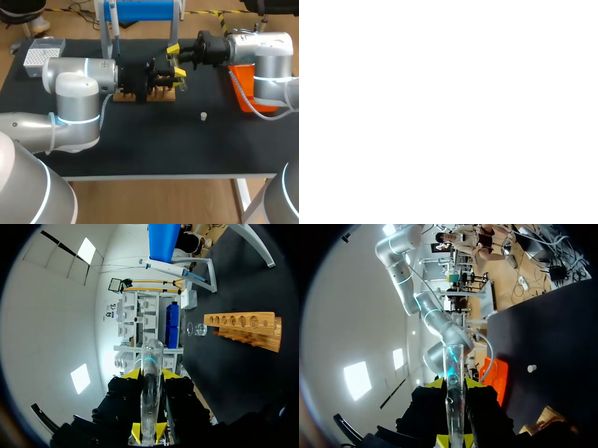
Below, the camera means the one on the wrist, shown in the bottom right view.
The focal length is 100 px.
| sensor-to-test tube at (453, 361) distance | 0.3 feet |
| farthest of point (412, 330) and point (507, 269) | point (412, 330) |
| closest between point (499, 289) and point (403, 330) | point (499, 289) |
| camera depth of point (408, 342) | 11.8 feet |
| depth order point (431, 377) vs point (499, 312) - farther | point (431, 377) |
